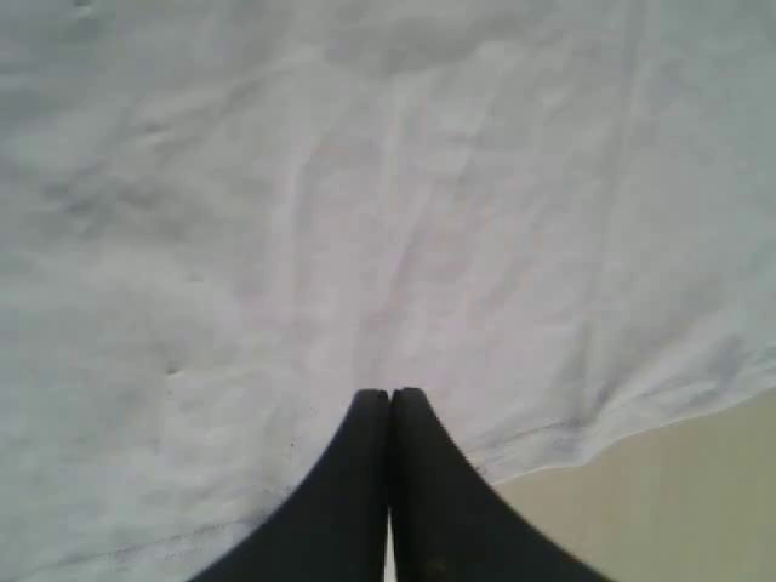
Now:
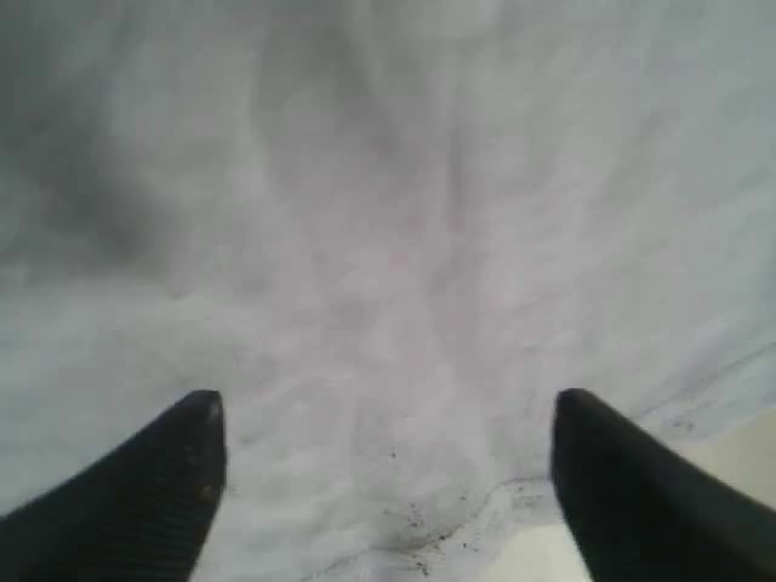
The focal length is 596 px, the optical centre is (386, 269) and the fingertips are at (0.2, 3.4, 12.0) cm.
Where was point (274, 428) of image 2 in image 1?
[211, 403]
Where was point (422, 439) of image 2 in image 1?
[316, 436]
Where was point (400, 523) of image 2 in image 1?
[272, 502]
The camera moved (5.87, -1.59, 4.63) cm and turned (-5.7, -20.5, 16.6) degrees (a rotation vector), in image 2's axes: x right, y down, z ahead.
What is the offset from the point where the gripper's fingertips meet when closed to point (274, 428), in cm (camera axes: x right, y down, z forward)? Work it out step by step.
Match in image 1: (211, 403)
Lens distortion: small
Without the rotation = (211, 403) rotated by (5.7, 20.5, -16.6) degrees = (462, 351)
Shift in x = 462 - 274 = 188 px
Pixels from centre = 462 - 386 = 76 px
Depth = (focal length * move right - pixels from centre * move ahead) / shift = (596 * 5.87 - 76 * 4.63) / 188 = (3498.52 - 351.88) / 188 = 3146.64 / 188 = 16.7 cm
Right of the camera = (x - centre x) * depth / focal length = (274 - 386) * 16.7 / 596 = -3.1 cm
Down from the camera = (y - centre y) * depth / focal length = (428 - 269) * 16.7 / 596 = 4.5 cm
From the fingertips = (right, down, depth) - fingertips = (-3.1, 4.5, 16.7) - (0.2, 3.4, 12.0) = (-3.3, 1.1, 4.7) cm
Between the fingers? no
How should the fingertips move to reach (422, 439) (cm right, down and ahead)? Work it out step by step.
Match in image 1: (316, 436)
Lens distortion: small
Without the rotation = (316, 436) rotated by (5.7, 20.5, -16.6) degrees = (572, 360)
Shift in x = 572 - 422 = 150 px
Pixels from centre = 572 - 386 = 186 px
Depth = (focal length * move right - pixels from centre * move ahead) / shift = (596 * 5.87 - 186 * 4.63) / 150 = (3498.52 - 861.18) / 150 = 2637.34 / 150 = 17.6 cm
Right of the camera = (x - centre x) * depth / focal length = (422 - 386) * 17.6 / 596 = 1.1 cm
Down from the camera = (y - centre y) * depth / focal length = (439 - 269) * 17.6 / 596 = 5.0 cm
From the fingertips = (right, down, depth) - fingertips = (1.1, 5.0, 17.6) - (0.2, 3.4, 12.0) = (0.9, 1.6, 5.6) cm
Between the fingers? no
